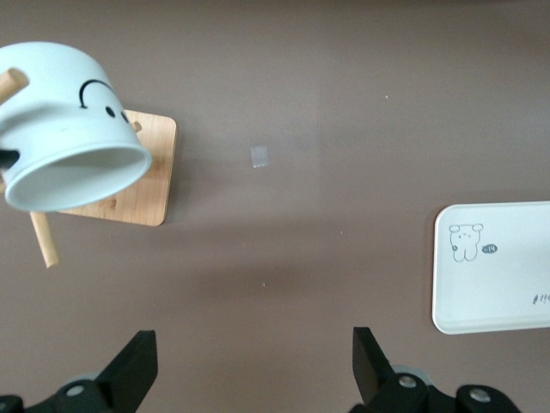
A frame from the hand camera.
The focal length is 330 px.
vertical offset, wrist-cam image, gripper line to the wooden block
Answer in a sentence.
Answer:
The up/down offset of the wooden block from the tool axis, in the gripper's frame, is 4 cm up.
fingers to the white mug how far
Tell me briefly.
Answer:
The white mug sits 16 cm from the gripper's fingertips.
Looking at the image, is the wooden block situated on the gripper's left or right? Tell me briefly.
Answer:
Measured against the claw, the wooden block lies left.
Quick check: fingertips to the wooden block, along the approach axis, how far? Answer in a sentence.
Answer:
In the pointing direction, the distance still to close between the jaws and the wooden block is 33 cm.
